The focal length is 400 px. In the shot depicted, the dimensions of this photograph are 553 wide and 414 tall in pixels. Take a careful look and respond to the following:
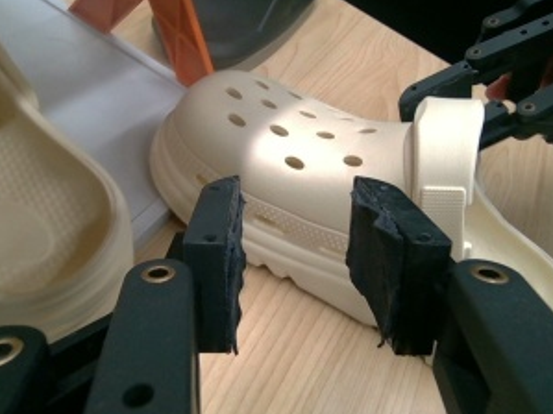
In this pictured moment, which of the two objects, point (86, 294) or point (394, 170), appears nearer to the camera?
point (86, 294)

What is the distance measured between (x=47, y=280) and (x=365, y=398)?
0.541 feet

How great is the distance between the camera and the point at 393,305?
81 millimetres

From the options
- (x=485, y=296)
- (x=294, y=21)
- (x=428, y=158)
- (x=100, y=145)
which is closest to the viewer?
(x=485, y=296)

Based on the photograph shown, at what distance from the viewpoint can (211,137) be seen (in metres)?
0.20

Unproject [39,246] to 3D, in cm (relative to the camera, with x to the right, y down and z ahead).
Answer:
(-9.6, 1.6, 15.7)

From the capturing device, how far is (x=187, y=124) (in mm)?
205

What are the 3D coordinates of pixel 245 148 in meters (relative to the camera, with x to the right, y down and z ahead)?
(-0.016, -0.029, 0.195)

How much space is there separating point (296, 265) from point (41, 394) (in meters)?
0.17

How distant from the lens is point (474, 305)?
65 millimetres

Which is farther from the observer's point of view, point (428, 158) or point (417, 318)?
point (428, 158)

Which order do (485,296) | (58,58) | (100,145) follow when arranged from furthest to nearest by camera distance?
1. (58,58)
2. (100,145)
3. (485,296)

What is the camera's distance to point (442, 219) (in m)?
0.18

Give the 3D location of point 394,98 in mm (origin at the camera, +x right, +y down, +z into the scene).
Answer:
(115, -106, 396)

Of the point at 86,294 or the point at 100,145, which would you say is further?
the point at 100,145

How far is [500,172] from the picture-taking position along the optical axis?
1.241 ft

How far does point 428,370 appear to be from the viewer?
9.21 inches

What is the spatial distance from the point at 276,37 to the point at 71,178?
10.40 inches

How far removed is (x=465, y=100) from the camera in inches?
7.59

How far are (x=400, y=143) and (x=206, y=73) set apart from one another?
0.14 metres

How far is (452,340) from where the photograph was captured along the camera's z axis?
74mm

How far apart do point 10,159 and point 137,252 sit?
0.08 meters

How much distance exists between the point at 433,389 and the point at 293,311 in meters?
0.09
